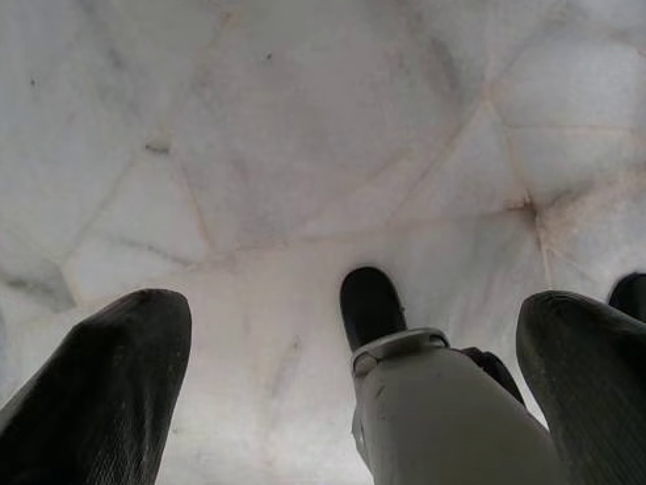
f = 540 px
Question: Who is nearer to the camera, the spot at column 538, row 220 or the spot at column 160, row 422?
Answer: the spot at column 160, row 422

Question: Find the distance between the spot at column 82, row 40 and the camera. Answer in meters.
Answer: roughly 0.708 m

Question: Who's closer to the camera, the spot at column 587, row 463 or the spot at column 486, row 172?
Answer: the spot at column 587, row 463

Question: How far away does the spot at column 223, row 38 sit from the point where this was shot? Answer in meters.
Answer: roughly 0.689 m

Question: Compute the norm of the vector from the spot at column 587, row 463 to the spot at column 223, row 38. Answer in meters.
Answer: roughly 0.696 m

Question: The spot at column 420, row 80 to the spot at column 160, row 422, how far? Answer in meters.
Answer: roughly 0.641 m

